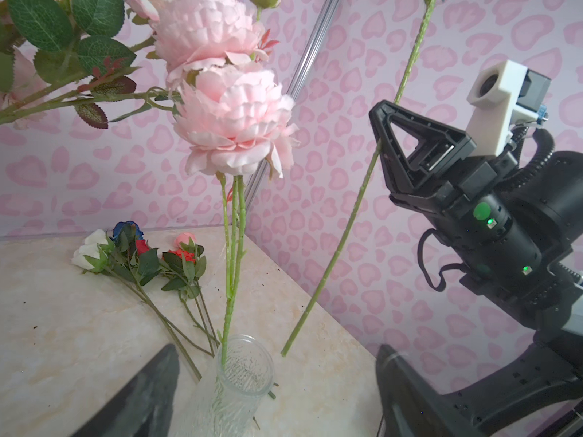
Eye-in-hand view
**Which direction should the vase be pushed, toward the camera or away from the camera, so it ends up the same distance from the lens as the pale pink flower at pixel (234, 115)?**
toward the camera

**With fake shallow focus locked on the nearest part of the scene, which of the pale pink flower at pixel (234, 115) or the vase would look softer?**
the vase

**After a vertical cut through the gripper's center, which piece, left or right, should I keep to get rid of the vase?**
right

